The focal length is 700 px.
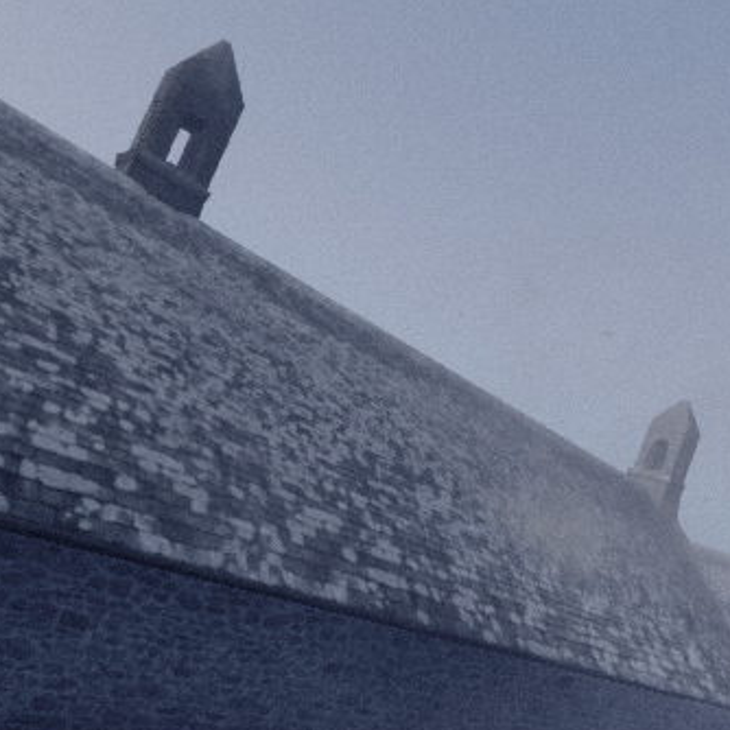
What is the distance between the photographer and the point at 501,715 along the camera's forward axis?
1487 cm

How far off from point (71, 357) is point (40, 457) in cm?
215

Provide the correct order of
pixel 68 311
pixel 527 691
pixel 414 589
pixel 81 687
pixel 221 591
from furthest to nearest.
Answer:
1. pixel 527 691
2. pixel 414 589
3. pixel 68 311
4. pixel 221 591
5. pixel 81 687

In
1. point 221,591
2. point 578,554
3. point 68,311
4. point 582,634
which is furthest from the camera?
point 578,554

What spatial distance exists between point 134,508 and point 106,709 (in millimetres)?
2908

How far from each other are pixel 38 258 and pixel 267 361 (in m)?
4.96

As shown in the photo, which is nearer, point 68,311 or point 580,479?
point 68,311

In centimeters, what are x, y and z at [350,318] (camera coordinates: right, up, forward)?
(-38, 119, 1917)

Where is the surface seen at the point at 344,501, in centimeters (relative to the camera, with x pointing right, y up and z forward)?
(-41, -277, 1375)

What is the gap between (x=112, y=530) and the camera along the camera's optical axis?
9593mm

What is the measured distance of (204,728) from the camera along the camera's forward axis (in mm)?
10717

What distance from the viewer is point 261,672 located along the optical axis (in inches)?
442

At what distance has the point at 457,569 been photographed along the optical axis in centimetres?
1500

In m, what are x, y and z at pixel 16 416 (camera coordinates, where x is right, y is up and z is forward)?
(-4.83, -0.75, 9.71)

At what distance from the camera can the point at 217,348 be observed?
46.8 feet

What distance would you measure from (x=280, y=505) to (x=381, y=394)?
20.0 ft

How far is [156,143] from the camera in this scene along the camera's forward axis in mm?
15948

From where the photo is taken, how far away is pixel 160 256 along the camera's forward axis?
49.3ft

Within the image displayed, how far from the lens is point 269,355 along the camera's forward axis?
1550 centimetres

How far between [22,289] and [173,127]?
634 centimetres

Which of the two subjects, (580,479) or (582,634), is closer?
(582,634)

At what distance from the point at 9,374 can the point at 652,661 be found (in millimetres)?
17853
